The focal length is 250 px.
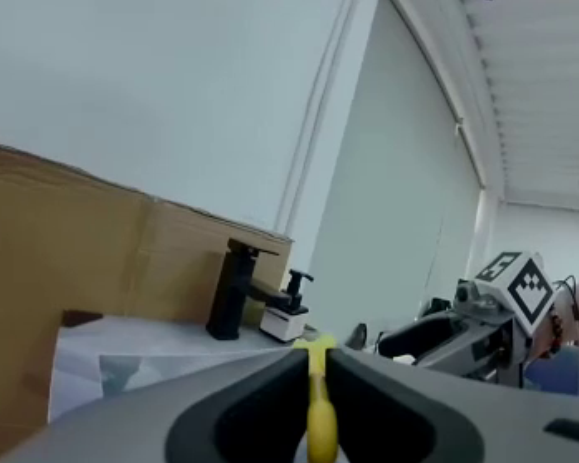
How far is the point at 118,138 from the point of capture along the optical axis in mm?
360

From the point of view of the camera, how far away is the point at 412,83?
1408 millimetres

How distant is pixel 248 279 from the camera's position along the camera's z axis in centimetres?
40.2

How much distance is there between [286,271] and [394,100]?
126.7cm

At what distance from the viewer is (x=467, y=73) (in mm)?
1606

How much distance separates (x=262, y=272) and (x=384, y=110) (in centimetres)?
117.3

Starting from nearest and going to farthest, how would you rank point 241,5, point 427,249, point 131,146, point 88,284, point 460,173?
point 88,284 → point 131,146 → point 241,5 → point 427,249 → point 460,173

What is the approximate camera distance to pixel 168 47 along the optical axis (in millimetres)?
380

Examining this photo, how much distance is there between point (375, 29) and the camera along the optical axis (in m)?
1.089

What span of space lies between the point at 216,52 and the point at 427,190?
70.70 inches

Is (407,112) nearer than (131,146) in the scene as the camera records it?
No

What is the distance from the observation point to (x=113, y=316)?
0.353 meters

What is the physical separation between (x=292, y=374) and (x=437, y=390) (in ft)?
0.180

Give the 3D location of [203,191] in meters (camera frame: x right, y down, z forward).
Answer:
(-0.167, -0.077, 0.472)

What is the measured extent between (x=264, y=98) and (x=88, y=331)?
0.546 meters

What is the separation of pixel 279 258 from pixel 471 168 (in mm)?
3338

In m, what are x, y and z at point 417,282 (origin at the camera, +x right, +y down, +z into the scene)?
(1.047, 0.430, 1.887)

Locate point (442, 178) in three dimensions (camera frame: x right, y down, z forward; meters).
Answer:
(1.346, -0.474, 1.959)

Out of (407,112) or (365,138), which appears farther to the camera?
(407,112)

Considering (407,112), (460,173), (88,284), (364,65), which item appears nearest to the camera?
(88,284)

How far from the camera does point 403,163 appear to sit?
145.1 cm

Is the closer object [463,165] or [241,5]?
[241,5]

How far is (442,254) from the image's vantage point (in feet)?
7.340
